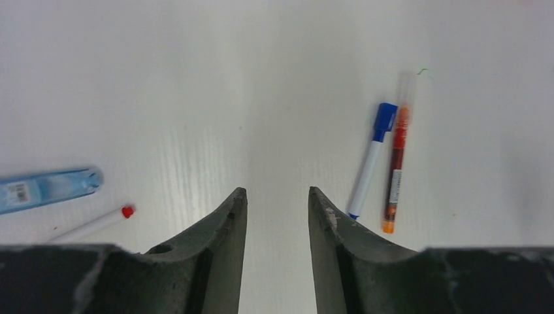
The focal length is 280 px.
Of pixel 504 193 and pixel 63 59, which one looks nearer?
pixel 63 59

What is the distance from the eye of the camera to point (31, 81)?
21.1cm

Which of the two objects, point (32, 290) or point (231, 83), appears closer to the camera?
point (32, 290)

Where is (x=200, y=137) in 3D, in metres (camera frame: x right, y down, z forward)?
(-0.066, -0.017, 0.230)

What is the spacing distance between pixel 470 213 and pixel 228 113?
0.796 feet

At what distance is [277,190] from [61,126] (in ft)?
0.580

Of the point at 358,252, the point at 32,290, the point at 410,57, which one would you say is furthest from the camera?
the point at 410,57

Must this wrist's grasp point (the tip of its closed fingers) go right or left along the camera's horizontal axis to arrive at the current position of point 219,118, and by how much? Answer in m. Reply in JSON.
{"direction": "left", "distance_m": 0.048}

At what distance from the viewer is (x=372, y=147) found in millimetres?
244

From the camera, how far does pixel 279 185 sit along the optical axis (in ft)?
0.791

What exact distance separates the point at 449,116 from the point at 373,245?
228 mm

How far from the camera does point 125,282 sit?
3.9cm

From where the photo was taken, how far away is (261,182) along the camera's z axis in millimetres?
239

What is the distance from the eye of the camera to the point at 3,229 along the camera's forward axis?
217mm

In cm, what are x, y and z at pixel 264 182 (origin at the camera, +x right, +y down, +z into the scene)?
(-1.4, 2.1, 23.9)

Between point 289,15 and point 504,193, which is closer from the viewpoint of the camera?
point 289,15

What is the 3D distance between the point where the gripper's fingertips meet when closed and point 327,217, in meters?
0.051

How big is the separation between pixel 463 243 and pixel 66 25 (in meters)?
0.387

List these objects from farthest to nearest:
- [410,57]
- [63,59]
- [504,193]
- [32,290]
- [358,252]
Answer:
[504,193]
[410,57]
[63,59]
[358,252]
[32,290]

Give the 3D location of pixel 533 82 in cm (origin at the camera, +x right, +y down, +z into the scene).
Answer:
(23.6, -7.0, 26.2)

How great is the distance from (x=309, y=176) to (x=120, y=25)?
0.628 feet

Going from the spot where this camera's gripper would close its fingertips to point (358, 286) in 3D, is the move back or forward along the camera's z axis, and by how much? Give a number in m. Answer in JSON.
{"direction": "back", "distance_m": 0.097}

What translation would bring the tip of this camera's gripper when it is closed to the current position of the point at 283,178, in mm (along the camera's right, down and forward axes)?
(3, -1, 92)

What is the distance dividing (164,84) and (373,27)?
0.179 metres

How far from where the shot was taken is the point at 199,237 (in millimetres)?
84

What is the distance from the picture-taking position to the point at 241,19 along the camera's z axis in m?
0.226

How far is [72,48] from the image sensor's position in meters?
0.212
